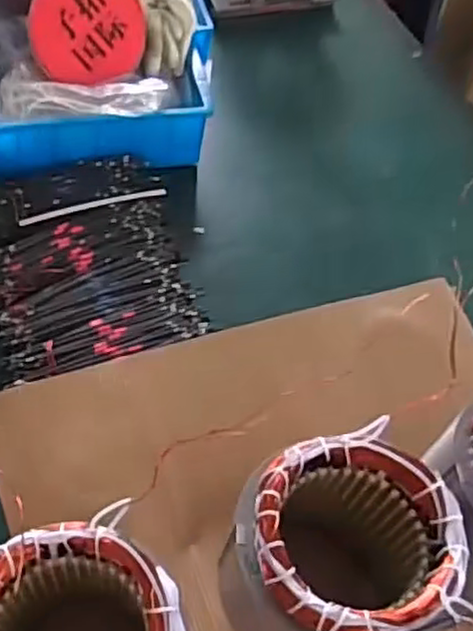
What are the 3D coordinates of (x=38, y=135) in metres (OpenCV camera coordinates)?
(-0.233, -0.208, 0.811)

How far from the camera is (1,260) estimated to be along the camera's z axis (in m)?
0.741

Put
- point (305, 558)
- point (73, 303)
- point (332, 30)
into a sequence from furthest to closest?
point (332, 30) → point (73, 303) → point (305, 558)

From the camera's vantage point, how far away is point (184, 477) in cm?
62.3

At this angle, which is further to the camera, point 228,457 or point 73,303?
point 73,303

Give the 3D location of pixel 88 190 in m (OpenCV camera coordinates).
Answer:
(-0.176, -0.144, 0.817)

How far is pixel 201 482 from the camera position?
0.625 m

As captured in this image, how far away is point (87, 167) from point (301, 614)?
1.919 ft

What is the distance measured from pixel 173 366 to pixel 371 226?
1.099 ft

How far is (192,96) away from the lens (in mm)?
908

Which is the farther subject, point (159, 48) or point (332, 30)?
point (332, 30)

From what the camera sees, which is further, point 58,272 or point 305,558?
point 58,272

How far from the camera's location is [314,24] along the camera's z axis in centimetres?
117.9

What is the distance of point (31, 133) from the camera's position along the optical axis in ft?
2.653

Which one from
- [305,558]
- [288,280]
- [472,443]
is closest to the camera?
[472,443]

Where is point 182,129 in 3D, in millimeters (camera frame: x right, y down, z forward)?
(-69, -215, 845)

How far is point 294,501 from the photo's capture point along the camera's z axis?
24.43 inches

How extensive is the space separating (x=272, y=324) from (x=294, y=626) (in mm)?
303

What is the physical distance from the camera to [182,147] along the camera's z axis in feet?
2.813

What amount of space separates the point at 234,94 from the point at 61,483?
0.603 metres

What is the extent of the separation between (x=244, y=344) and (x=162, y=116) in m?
0.307

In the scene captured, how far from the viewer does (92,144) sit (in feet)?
2.696

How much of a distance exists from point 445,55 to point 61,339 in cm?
144.3
